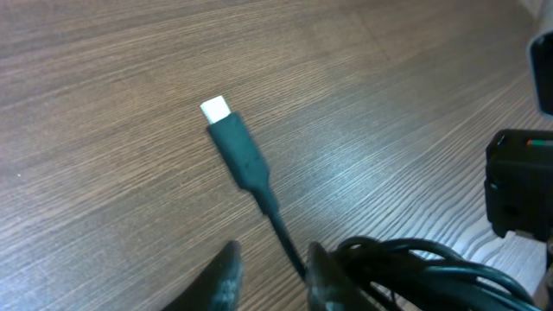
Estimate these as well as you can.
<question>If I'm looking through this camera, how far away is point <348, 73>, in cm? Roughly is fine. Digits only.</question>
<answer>36</answer>
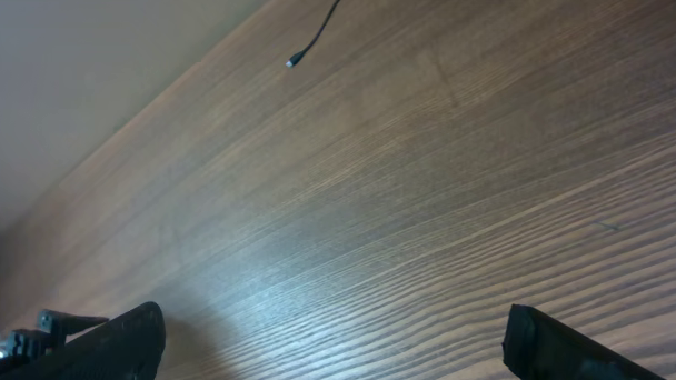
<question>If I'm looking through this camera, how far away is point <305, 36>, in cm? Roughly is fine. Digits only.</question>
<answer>53</answer>
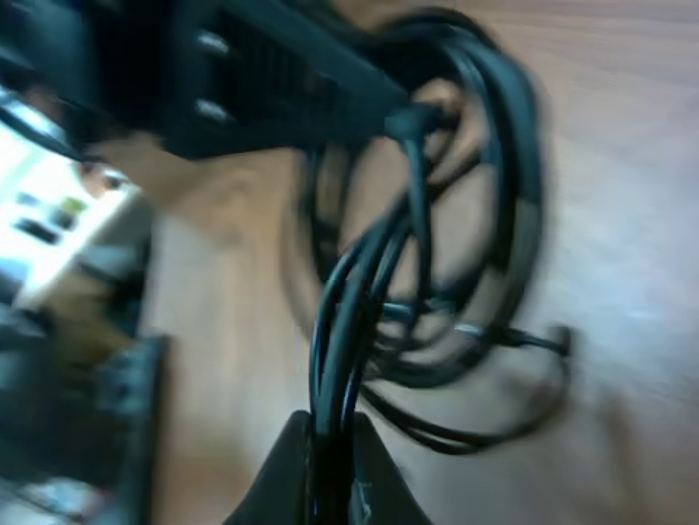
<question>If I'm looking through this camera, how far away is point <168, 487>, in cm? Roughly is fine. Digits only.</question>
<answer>37</answer>
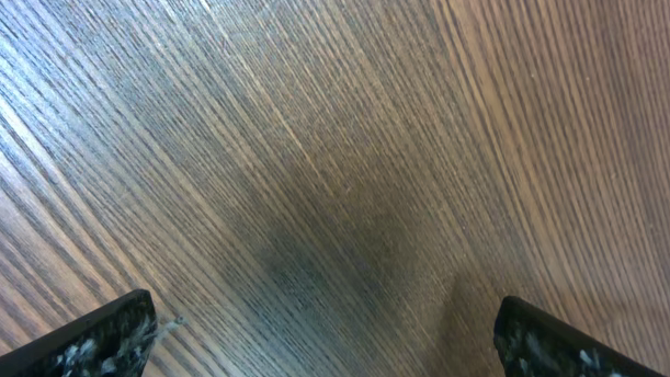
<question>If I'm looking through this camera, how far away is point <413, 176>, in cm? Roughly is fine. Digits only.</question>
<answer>12</answer>
